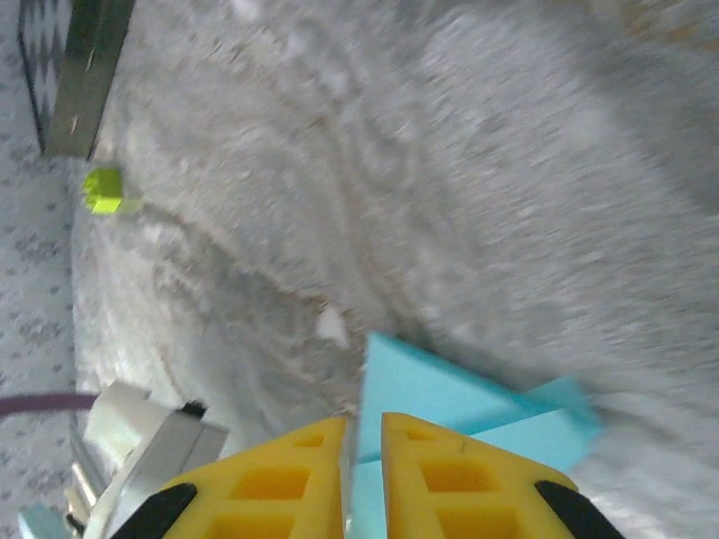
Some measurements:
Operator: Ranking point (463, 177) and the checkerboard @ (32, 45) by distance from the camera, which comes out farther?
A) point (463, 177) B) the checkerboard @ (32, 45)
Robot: B
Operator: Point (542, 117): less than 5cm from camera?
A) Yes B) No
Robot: B
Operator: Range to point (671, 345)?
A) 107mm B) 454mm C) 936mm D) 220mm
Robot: A
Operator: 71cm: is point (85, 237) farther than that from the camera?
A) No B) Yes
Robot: A
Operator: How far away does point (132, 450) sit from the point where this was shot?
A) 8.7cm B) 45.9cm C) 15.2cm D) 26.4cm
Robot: C
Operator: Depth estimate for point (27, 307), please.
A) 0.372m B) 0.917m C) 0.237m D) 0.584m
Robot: D
